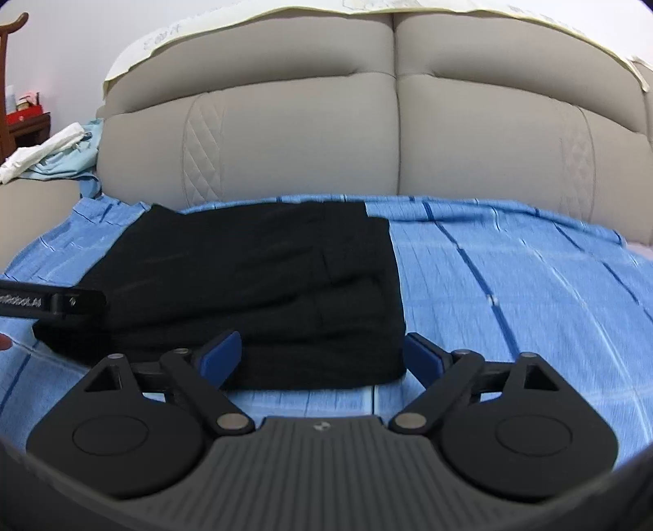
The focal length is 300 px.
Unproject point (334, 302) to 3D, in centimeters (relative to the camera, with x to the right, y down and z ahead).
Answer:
(0.5, 2.6, 20.1)

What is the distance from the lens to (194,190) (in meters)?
0.494

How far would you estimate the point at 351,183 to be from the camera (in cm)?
47.5

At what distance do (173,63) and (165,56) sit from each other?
3.2cm

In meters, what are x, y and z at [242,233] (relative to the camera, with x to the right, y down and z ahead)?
(-0.086, -0.029, 0.298)

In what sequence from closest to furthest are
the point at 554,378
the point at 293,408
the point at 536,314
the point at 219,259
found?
the point at 554,378 < the point at 293,408 < the point at 536,314 < the point at 219,259

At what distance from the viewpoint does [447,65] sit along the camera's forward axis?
42.2 centimetres

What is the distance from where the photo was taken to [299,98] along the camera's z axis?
45.5 centimetres

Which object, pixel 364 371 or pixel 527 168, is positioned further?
pixel 527 168

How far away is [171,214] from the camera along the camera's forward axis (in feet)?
1.115

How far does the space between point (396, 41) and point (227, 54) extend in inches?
12.54

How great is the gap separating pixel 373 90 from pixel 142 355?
1.635ft

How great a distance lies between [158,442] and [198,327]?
0.510ft

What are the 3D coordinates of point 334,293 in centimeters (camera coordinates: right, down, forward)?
(0.5, 2.1, 21.0)

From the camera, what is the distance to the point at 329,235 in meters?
0.269

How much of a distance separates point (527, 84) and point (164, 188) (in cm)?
70.6

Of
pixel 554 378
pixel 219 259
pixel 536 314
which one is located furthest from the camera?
pixel 219 259

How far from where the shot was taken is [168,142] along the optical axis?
0.486m

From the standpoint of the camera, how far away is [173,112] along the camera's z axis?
485 mm

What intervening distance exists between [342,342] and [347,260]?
0.068m

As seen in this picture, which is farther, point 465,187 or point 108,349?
point 465,187

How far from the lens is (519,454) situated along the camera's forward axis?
40mm

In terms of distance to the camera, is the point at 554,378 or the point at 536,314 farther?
the point at 536,314
